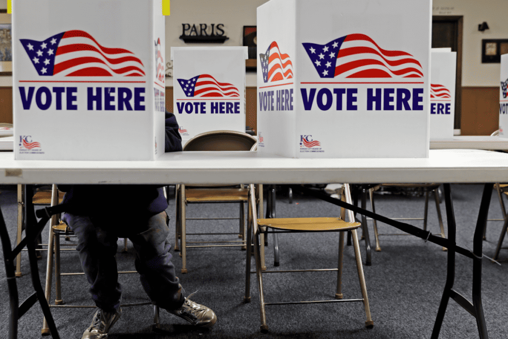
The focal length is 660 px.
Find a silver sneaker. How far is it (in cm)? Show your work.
Position in the image: (196, 314)
Edges: (169, 310), (216, 320)
Apparent span = sqrt((216 - 169)^2 + (320 - 310)^2) = 48 px
Physical span: about 20.6 cm
Depth = focal length * physical span / apparent span = 660 * 20.6 / 48 = 283.3 cm
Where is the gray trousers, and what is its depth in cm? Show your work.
Position in the image: (145, 260)
Edges: (63, 215), (184, 295)
Apparent span = sqrt((184 - 63)^2 + (295 - 215)^2) = 145 px
Physical span: about 56.7 cm
Depth = focal length * physical span / apparent span = 660 * 56.7 / 145 = 258.1 cm
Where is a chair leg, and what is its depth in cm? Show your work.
Position in the image: (49, 257)
Edges: (45, 335), (53, 184)
Apparent span = sqrt((53 - 45)^2 + (335 - 184)^2) = 151 px
Physical span: about 68.1 cm
Depth = focal length * physical span / apparent span = 660 * 68.1 / 151 = 297.7 cm
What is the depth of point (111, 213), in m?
2.49
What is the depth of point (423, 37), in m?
2.05
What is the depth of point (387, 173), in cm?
180.9
